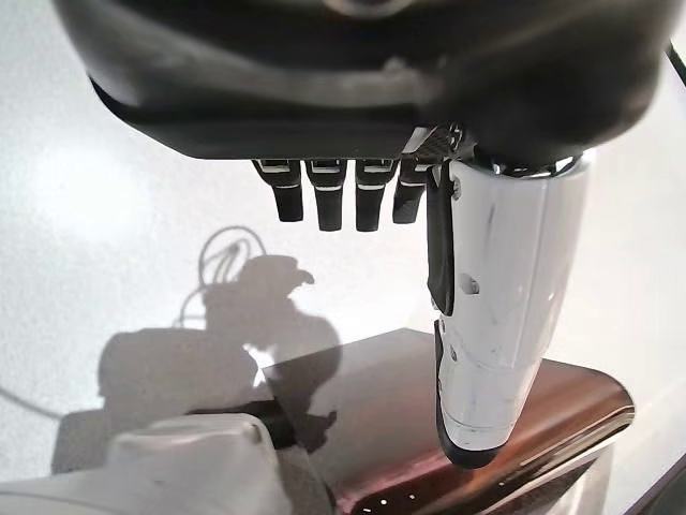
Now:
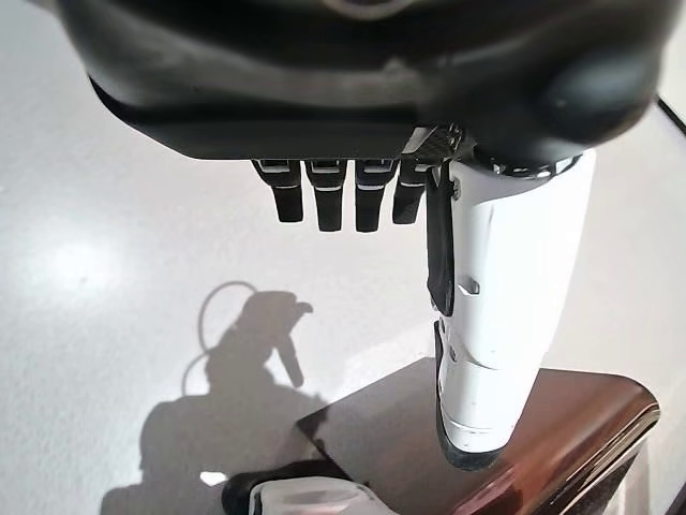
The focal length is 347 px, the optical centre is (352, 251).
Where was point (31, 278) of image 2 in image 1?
[16, 179]
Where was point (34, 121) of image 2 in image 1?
out of view
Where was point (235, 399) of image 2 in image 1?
[204, 335]
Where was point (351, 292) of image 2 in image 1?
[341, 251]
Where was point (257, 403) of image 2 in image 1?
[227, 344]
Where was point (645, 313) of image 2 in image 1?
[647, 327]
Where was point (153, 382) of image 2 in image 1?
[125, 304]
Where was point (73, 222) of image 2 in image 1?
[65, 130]
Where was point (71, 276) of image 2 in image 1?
[56, 184]
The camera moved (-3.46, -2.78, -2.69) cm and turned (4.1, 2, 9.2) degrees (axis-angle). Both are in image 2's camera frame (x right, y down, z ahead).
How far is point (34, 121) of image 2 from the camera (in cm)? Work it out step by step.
Same point in image 1: out of view, so can't triangulate
Estimated depth ≈ 57.1 cm
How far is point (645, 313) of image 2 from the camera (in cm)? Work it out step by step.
Same point in image 1: (647, 327)
Lens distortion: small
With the camera's turn undone = (647, 327) rotated by (-4.1, -2, -9.2) degrees = (641, 304)
Shift in y = 304 - 313 = -9 px, too small to triangulate
Estimated depth ≈ 87.7 cm
